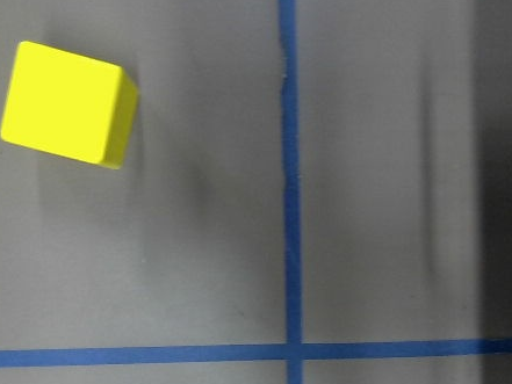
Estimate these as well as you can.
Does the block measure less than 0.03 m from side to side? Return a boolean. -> false
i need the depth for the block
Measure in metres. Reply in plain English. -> It's about 0.253 m away.
